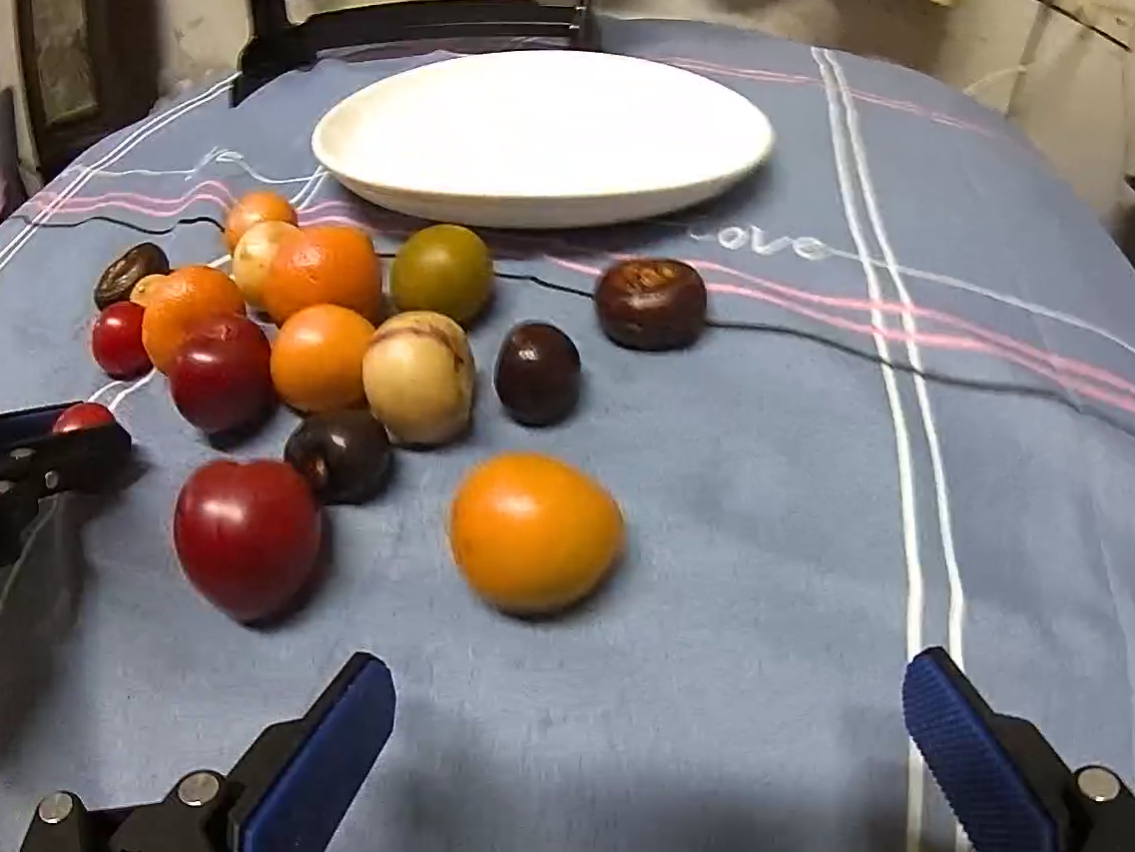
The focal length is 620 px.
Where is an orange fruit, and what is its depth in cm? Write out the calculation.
Pixel: (534, 534)
Endpoints: (459, 484), (600, 582)
Span in pixels = sqrt((600 - 459)**2 + (582 - 484)**2) = 172 px
True span ~ 4.0 cm
Depth = focal length * true span / span in pixels = 620 * 4.0 / 172 = 14.4 cm
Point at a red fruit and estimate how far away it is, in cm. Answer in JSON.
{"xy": [246, 529], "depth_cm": 12.1}
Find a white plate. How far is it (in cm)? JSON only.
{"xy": [522, 138], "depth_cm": 32.0}
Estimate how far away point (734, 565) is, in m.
0.164
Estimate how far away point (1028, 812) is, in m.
0.060
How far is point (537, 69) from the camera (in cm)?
36.1
